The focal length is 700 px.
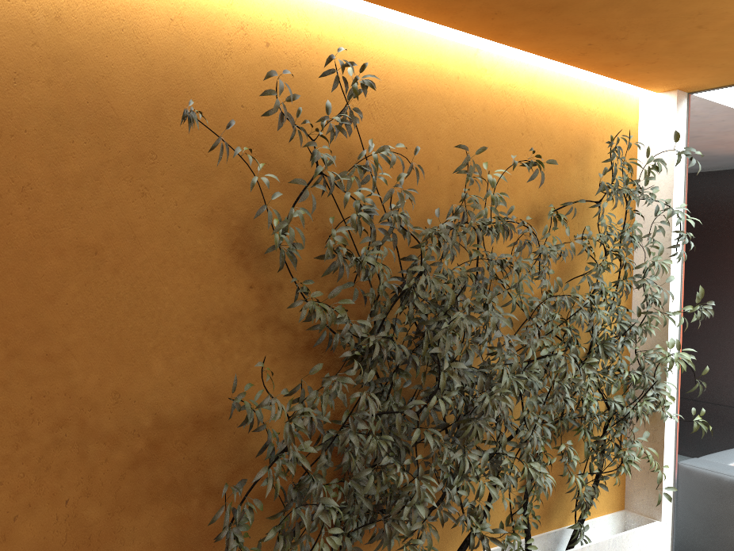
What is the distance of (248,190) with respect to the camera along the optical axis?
2839 mm

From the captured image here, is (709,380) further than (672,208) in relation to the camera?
Yes

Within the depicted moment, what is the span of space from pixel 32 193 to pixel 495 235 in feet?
6.55

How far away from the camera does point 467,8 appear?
3043mm

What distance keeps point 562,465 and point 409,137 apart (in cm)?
212

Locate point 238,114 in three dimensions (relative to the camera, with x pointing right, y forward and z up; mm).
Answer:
(-515, 2803, 643)

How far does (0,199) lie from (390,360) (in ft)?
5.29

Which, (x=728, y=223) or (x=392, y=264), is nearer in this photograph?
(x=392, y=264)

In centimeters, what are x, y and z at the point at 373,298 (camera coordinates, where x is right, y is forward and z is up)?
(3, 296, -10)

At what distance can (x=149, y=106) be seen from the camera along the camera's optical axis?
2.59 metres

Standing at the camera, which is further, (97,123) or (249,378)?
(249,378)

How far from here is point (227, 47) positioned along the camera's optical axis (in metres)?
2.77

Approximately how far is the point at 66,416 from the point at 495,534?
7.68 ft

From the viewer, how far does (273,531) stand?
2.45 metres

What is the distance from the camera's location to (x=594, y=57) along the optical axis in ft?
12.0

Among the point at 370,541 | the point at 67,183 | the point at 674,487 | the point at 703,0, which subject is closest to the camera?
the point at 67,183

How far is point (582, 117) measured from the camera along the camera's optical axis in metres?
4.09

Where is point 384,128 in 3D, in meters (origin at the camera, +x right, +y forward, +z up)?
(0.08, 3.24, 0.68)

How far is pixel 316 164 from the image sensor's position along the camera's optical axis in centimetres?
282

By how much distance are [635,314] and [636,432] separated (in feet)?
2.41

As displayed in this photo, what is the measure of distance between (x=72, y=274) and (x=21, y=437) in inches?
22.4

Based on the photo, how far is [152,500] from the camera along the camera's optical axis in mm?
2645

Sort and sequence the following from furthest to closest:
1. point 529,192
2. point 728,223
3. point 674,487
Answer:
1. point 728,223
2. point 674,487
3. point 529,192
